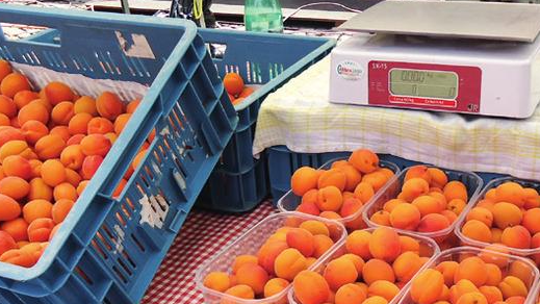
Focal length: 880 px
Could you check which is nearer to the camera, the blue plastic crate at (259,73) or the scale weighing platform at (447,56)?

the scale weighing platform

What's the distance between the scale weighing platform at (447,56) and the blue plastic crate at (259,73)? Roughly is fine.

Straight line: 49 cm.

